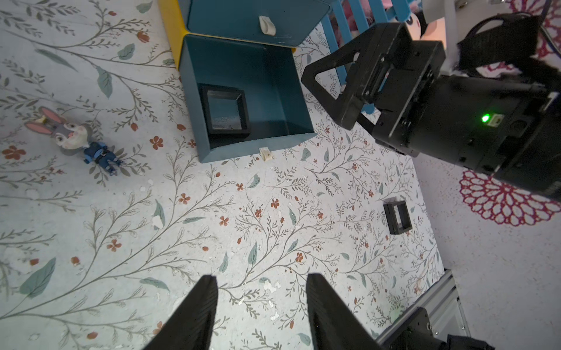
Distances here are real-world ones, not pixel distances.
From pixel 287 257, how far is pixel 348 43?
0.285 metres

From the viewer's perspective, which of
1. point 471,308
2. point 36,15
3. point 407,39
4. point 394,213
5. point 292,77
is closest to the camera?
point 407,39

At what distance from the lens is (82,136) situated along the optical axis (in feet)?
0.658

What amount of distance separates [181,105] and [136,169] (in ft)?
0.338

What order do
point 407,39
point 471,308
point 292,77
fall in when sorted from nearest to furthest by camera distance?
point 407,39 → point 292,77 → point 471,308

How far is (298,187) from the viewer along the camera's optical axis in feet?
1.202

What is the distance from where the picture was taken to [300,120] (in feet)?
1.167

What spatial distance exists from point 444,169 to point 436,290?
1.075ft

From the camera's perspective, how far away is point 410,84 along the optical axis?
138mm

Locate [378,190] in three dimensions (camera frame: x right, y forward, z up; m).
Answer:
(0.286, 0.500, -0.041)

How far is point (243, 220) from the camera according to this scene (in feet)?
0.976

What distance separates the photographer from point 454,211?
59.2cm

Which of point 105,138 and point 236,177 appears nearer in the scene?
point 105,138

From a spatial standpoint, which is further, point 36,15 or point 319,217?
point 319,217

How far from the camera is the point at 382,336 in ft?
1.309

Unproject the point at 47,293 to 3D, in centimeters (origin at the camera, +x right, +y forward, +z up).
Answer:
(-20.8, 18.5, -10.8)

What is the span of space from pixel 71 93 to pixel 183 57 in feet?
0.432

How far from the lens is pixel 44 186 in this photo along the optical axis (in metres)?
0.198

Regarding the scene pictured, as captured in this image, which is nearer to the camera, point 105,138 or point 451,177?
point 105,138

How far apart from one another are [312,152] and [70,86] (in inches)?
14.54

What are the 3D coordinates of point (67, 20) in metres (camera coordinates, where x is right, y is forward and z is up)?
(-0.240, 0.236, 0.173)

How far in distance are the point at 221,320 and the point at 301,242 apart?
16.4cm

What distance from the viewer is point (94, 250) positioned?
0.681 feet
